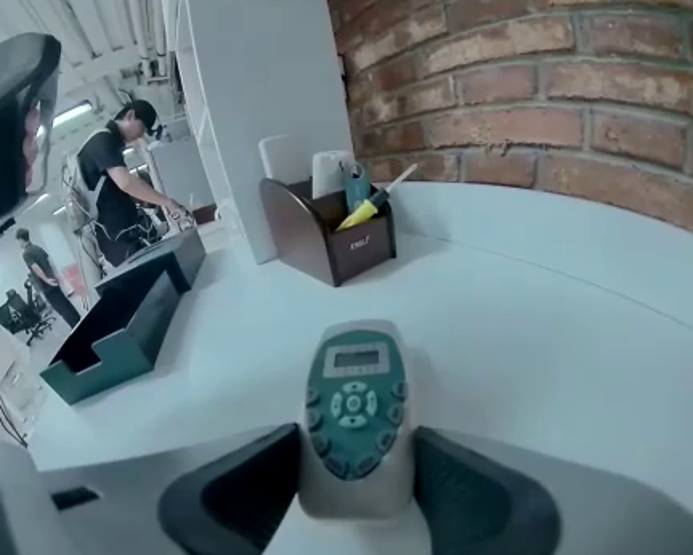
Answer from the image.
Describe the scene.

A gripper with two dark fingers holds a grey and green handheld device with buttons and a small screen above a white surface. Behind it are a dark brown desk organizer with several items in it, a long dark open box and a brick wall. At the left, a person in a black cap works at the surface, and another person stands farther back in the room.

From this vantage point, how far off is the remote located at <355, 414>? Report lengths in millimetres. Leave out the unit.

91

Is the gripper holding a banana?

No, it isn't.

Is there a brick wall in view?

Yes, at the upper right.

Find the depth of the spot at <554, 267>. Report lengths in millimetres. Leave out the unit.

224

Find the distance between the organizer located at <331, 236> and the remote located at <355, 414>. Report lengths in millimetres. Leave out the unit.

185

